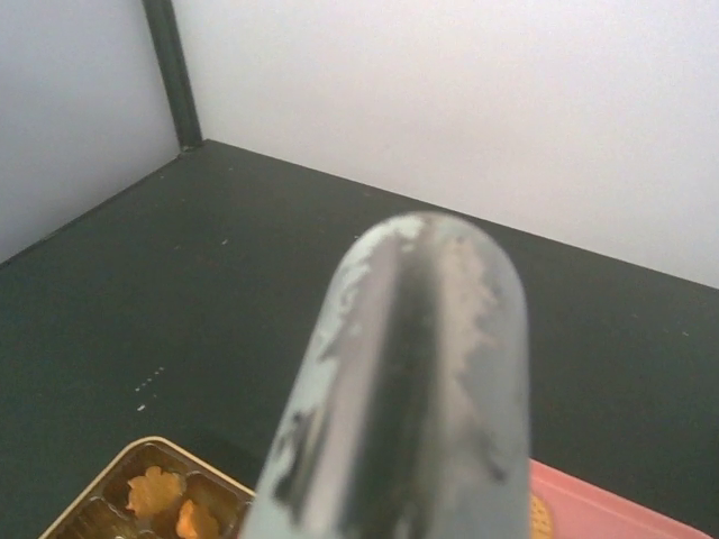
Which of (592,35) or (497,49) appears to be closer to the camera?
(592,35)

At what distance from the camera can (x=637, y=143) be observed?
0.502 m

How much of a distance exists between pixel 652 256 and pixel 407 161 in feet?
1.063

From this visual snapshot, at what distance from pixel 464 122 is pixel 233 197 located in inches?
12.41

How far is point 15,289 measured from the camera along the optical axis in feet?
1.718

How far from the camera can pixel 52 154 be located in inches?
25.17

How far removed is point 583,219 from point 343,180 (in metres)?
0.321

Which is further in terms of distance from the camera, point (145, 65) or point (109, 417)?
point (145, 65)

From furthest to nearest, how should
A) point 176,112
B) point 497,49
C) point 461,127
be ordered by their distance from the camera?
point 176,112 → point 461,127 → point 497,49

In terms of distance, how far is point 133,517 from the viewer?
12.11 inches

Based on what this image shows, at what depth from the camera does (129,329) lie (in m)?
0.481

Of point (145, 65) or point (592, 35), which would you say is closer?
point (592, 35)

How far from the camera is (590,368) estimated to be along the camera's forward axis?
0.445 m

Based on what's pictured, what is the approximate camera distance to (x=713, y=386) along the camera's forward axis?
429 mm

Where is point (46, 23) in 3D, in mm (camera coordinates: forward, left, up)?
(580, 372, 294)

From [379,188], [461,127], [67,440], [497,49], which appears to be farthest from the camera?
[379,188]

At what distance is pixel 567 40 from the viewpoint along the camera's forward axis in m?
0.478

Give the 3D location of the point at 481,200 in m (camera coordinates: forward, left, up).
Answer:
(0.637, -0.161, 0.091)

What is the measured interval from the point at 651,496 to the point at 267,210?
0.501 metres

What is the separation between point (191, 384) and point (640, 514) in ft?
1.209

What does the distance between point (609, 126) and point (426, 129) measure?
0.691ft

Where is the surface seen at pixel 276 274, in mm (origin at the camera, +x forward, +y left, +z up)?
(540, 91, -6)

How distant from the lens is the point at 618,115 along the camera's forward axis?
1.626ft
